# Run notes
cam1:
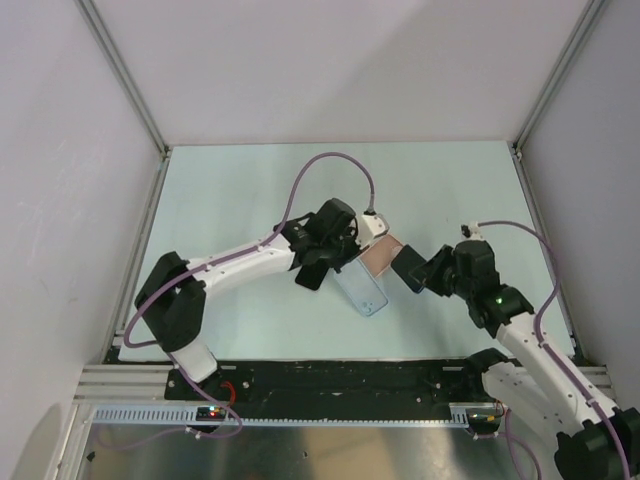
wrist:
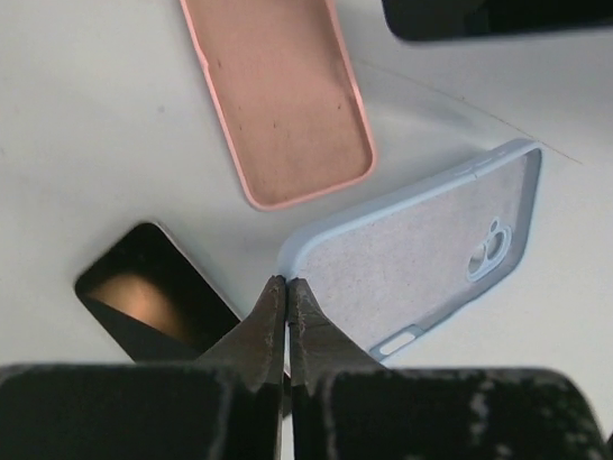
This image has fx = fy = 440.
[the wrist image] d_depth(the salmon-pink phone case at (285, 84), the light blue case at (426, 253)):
36 millimeters
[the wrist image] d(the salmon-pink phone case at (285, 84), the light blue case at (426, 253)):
117 millimeters
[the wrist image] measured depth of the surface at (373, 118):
242 millimeters
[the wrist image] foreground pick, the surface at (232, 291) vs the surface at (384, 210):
The surface at (384, 210)
